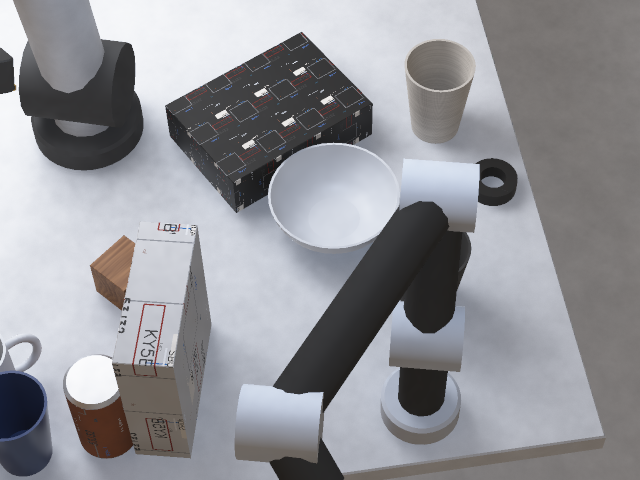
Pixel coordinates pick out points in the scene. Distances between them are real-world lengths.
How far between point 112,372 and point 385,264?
1.135 ft

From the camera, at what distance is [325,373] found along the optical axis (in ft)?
4.16

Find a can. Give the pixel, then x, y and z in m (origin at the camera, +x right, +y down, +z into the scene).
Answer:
(97, 406), at (-0.229, 0.172, 1.463)

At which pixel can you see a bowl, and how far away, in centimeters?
(333,197), 175.8 centimeters

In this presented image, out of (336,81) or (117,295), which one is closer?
(117,295)

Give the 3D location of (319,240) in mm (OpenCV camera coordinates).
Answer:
(-1, 1, 1720)

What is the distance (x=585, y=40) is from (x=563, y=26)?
0.05m

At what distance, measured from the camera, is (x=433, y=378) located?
148.1 cm

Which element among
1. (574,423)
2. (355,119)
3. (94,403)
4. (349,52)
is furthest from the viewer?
(349,52)

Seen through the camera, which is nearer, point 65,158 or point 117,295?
point 117,295

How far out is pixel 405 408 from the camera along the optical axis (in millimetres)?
1549

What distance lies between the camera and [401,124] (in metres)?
1.83

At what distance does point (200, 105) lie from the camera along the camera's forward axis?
69.66 inches

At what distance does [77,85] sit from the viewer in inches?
66.60

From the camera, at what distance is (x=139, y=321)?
1426 mm

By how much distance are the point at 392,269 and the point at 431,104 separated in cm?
46.9

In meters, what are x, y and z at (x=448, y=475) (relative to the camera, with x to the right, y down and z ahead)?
(0.199, 0.365, 2.201)

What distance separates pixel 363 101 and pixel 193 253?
0.39 metres

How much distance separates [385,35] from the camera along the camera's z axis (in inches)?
75.51
